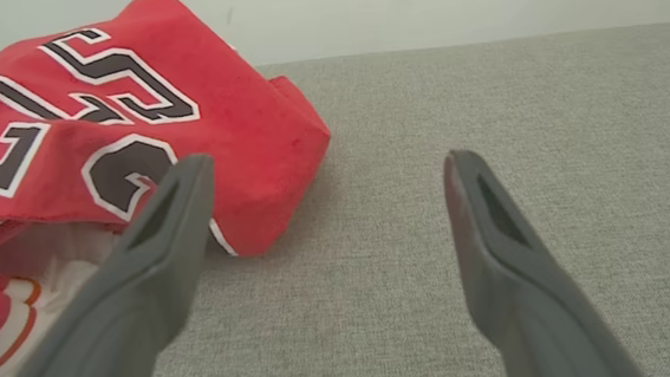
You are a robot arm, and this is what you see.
From the viewpoint of this photo, the point at column 415, row 150 is 31.5 centimetres away.
In this image, the depth of the point at column 434, row 116 is roughly 34.5 centimetres.
From where the picture was taken, the point at column 548, row 371 is about 6.9 centimetres away.
When the point at column 507, row 283 and the point at column 280, row 97 are compared by camera distance, the farther is the point at column 280, row 97.
In camera coordinates, the point at column 265, row 186 has a depth of 22.8 centimetres.
The camera's distance to the point at column 455, row 336 comes out to 21.5 centimetres.
The straight-line distance between the point at column 507, row 283 and the point at column 280, row 97 is 18.0 centimetres.
